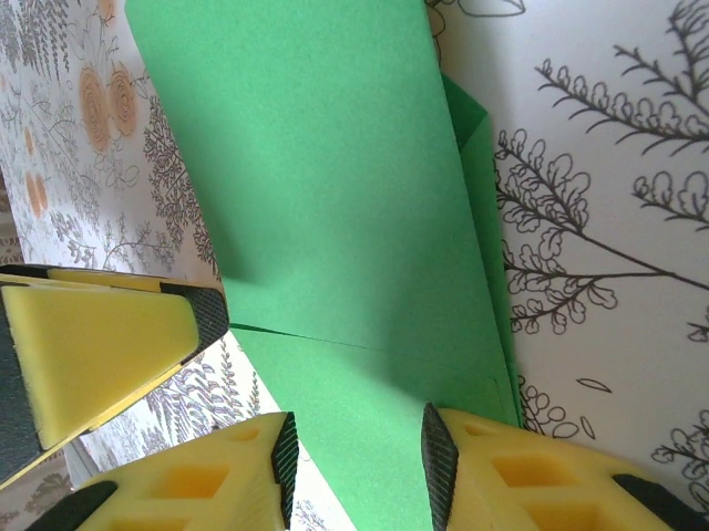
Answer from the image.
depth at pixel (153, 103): 6.4 inches
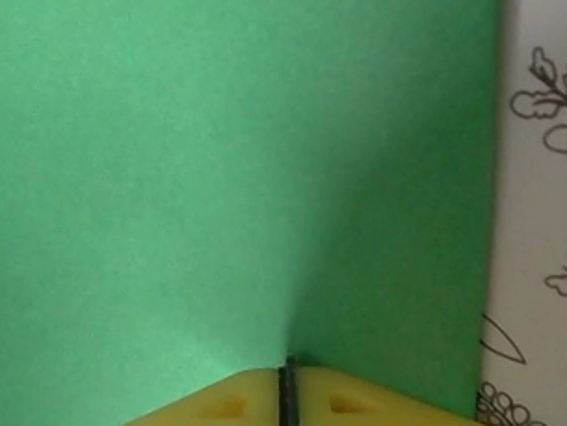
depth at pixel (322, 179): 3.1 inches
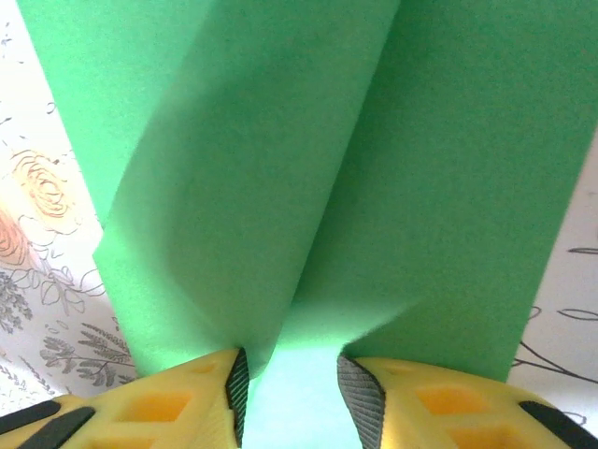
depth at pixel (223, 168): 2.9 inches
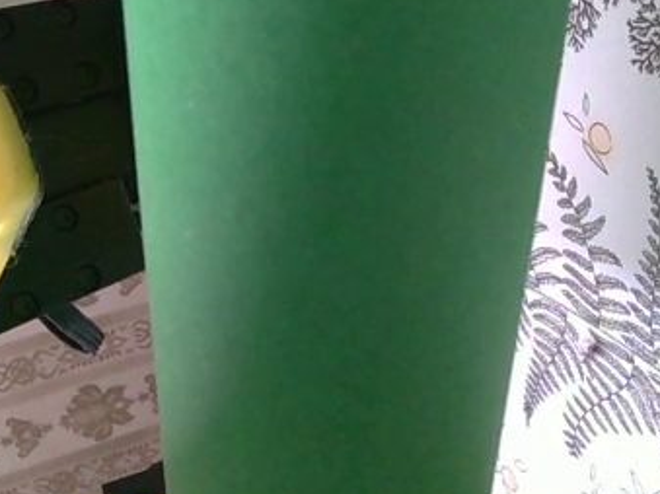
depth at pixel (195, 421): 2.4 inches
